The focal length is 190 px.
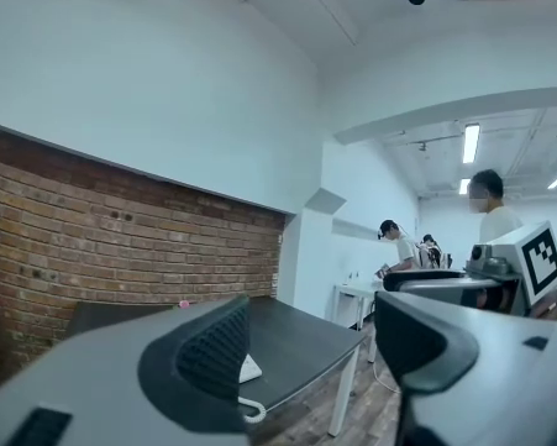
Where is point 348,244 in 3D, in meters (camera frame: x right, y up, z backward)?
(0.877, -0.278, -2.235)

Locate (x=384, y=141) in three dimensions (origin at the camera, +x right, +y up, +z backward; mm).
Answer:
(1796, 1391, -2668)

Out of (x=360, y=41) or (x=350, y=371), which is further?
(x=360, y=41)

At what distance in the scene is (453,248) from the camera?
3.790 meters

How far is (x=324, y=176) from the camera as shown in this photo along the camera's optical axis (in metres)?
1.339

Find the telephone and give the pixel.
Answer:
[250,370]

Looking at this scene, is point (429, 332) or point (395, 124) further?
point (395, 124)

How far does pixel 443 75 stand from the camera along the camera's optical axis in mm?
732

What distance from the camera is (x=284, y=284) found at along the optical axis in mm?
1452

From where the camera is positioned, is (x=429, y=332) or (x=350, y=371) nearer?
(x=429, y=332)

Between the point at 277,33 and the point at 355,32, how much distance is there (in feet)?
2.633

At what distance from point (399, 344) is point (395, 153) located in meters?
3.908

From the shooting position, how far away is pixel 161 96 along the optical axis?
78.9 cm

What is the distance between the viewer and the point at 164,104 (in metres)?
0.809

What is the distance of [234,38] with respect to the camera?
0.991 metres

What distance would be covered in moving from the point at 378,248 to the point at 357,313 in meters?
1.156

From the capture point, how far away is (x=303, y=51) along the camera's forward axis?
1.478 metres

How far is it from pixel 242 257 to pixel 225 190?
490mm
